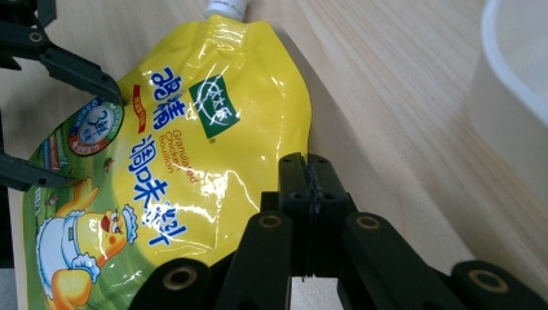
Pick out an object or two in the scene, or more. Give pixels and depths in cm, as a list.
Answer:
- yellow chicken-bouillon pouch [194,149]: 13.7 cm
- white tray [511,97]: 6.4 cm

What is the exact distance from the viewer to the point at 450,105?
4.44 inches

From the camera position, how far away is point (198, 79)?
0.15 m

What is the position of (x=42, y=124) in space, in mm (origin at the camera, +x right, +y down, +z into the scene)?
(-195, -25, 234)

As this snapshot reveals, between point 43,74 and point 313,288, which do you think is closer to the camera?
point 313,288

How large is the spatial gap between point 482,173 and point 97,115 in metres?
0.21

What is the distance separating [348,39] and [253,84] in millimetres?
52

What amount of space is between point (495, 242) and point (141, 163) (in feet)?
0.51

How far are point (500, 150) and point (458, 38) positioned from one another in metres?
0.05

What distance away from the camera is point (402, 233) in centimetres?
10.9

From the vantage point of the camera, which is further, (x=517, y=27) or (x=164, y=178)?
(x=164, y=178)

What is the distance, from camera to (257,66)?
0.14 m

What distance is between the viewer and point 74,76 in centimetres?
15.3

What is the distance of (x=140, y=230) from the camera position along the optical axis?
0.445 ft

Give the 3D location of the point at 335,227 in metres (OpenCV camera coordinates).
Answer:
(0.016, 0.019, 0.075)

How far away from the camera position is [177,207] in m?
0.13

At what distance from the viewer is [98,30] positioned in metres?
0.23

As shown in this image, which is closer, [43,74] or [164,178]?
[164,178]
